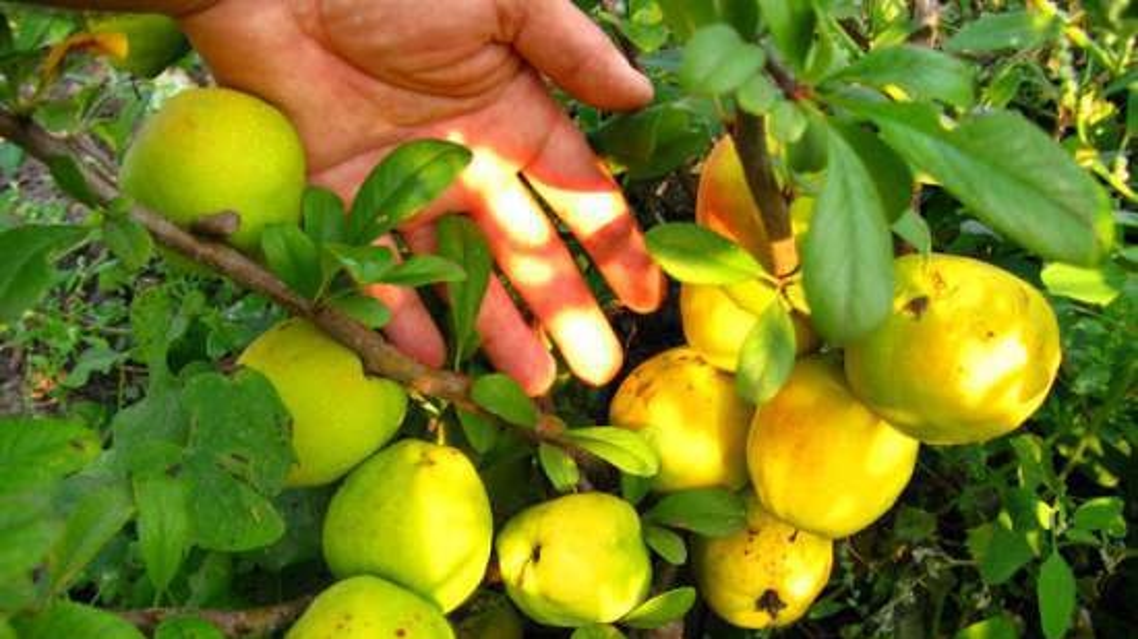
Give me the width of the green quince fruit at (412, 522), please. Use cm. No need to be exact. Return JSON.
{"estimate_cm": 5}
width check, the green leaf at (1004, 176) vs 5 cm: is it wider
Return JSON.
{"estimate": false}
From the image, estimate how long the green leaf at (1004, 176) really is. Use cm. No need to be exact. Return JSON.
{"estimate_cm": 7}
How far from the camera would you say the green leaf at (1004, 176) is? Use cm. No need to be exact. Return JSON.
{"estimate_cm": 47}
